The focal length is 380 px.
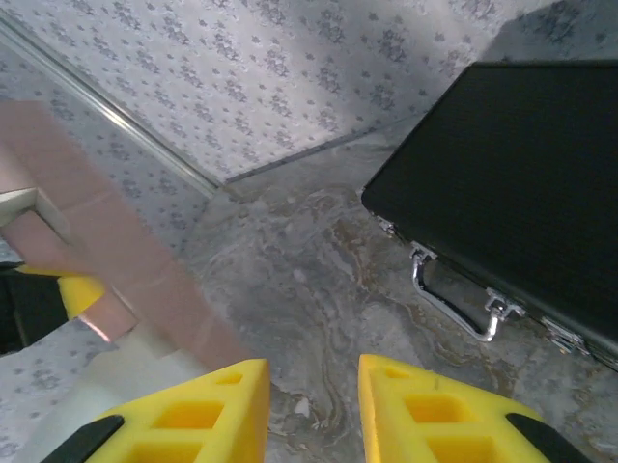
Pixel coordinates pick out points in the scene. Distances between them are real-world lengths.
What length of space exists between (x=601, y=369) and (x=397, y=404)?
25.8 cm

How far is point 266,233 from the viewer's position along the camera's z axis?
64.7cm

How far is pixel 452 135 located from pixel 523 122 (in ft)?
0.219

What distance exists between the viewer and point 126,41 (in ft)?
2.156

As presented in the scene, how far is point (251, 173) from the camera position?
86.0cm

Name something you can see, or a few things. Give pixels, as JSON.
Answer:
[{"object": "pink cardboard", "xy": [106, 241]}]

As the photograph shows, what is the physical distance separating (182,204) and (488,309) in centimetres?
79.2

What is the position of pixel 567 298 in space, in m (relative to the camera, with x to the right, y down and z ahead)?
(0.153, 0.040, 0.222)

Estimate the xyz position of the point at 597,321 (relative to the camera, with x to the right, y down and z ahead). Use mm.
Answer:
(158, 50, 206)

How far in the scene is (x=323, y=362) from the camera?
0.406 meters

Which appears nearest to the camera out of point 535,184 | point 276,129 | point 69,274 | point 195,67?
point 535,184

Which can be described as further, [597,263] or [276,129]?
[276,129]

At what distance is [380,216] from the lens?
0.395 metres

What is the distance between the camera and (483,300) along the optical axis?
0.325 meters

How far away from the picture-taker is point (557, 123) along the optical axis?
29.5 cm

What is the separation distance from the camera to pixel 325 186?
606mm

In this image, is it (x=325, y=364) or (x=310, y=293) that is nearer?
(x=325, y=364)

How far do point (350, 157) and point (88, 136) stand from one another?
0.576 metres
